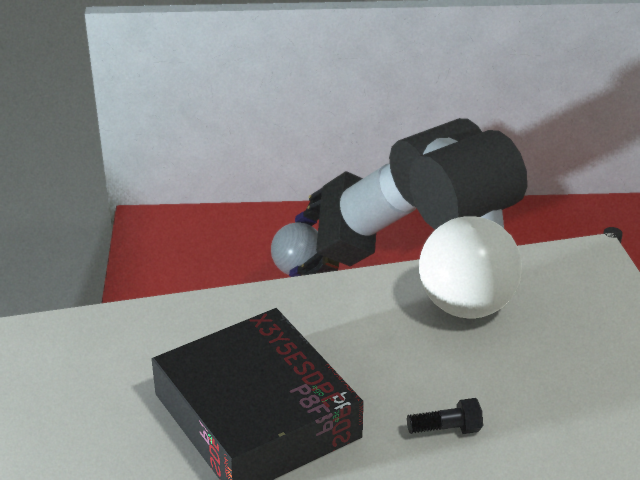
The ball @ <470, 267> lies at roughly 66.9 centimeters from the camera.
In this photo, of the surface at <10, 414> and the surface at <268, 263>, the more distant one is the surface at <268, 263>.
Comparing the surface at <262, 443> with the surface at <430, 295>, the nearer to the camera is the surface at <262, 443>.
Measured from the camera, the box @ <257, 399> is 61.6 centimeters away.
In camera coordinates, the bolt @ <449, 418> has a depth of 62.8 centimeters.
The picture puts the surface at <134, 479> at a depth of 61.1 centimeters.
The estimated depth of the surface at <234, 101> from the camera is 173.9 centimeters.
